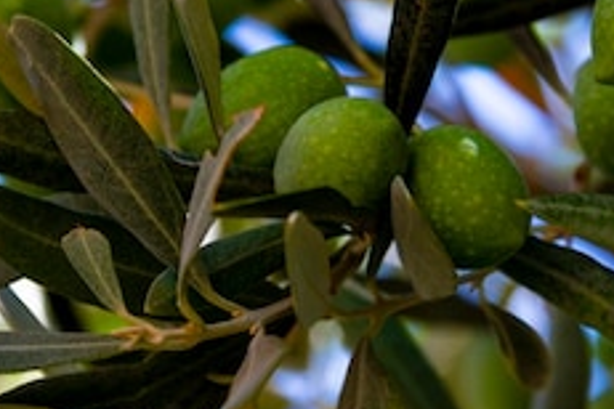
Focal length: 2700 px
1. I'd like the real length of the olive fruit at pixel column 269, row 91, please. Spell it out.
two centimetres
